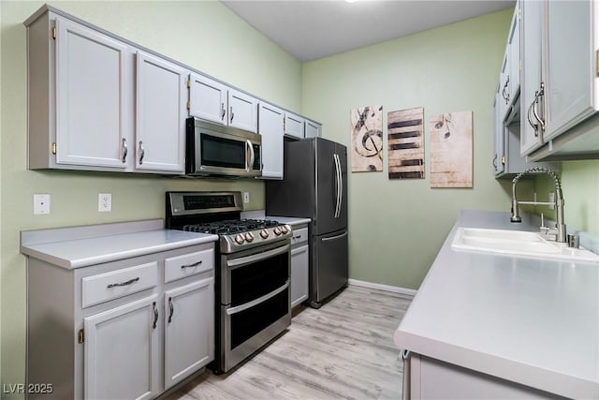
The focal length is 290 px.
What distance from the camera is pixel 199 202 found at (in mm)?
2533

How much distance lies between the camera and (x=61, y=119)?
1.52 metres

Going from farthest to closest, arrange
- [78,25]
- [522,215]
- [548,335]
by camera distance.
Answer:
[522,215]
[78,25]
[548,335]

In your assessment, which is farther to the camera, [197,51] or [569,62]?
[197,51]

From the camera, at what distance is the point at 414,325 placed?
0.65m

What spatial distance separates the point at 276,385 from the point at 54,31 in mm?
2366

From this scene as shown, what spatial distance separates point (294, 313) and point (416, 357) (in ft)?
8.32

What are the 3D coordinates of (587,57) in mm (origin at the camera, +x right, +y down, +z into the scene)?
(634, -313, 643)

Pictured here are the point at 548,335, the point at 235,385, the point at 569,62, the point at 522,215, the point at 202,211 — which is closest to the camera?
the point at 548,335

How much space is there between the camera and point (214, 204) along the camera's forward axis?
2.68m

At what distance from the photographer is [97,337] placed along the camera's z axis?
1.38 meters

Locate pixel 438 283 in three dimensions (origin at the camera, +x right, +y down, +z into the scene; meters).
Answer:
(0.45, 0.27, 0.94)

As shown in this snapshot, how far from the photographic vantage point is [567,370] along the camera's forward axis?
1.58 feet

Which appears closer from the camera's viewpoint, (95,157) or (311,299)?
(95,157)

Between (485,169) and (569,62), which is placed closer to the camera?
(569,62)

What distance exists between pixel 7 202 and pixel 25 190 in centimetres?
10

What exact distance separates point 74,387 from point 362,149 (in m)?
3.44

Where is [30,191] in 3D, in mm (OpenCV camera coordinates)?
(-1506, -47, 1633)

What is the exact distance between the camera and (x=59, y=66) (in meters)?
1.51

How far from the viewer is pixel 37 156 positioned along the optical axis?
1.58 metres

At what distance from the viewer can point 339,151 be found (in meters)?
3.56

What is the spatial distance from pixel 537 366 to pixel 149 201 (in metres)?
2.33

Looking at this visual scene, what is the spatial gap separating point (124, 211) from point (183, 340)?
3.23 feet
